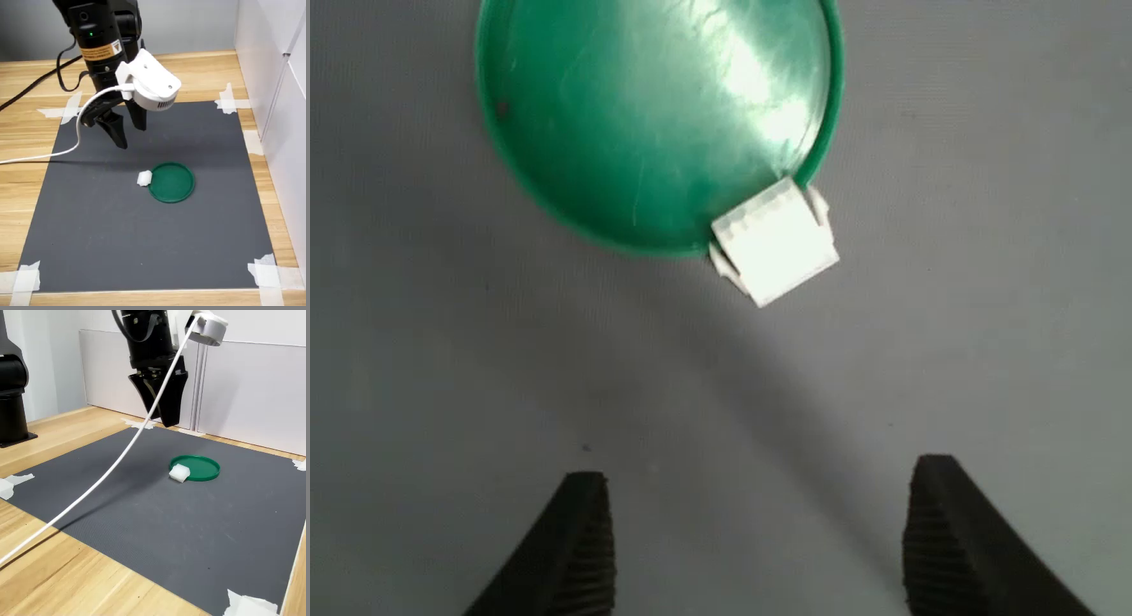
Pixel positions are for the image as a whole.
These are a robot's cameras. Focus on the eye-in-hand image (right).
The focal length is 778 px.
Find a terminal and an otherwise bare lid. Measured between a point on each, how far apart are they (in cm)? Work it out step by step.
Terminal: pixel (775, 242), depth ≈ 18.3 cm
Otherwise bare lid: pixel (646, 115), depth ≈ 18.9 cm
Gap across the image ≈ 4.4 cm
Depth gap = 18.9 - 18.3 = 0.6 cm
Distance = √(gap across the image² + depth gap²) = √(4.4² + 0.6²) = 4.4 cm
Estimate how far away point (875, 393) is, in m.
0.216
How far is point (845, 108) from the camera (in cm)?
19.7
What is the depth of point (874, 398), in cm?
21.7
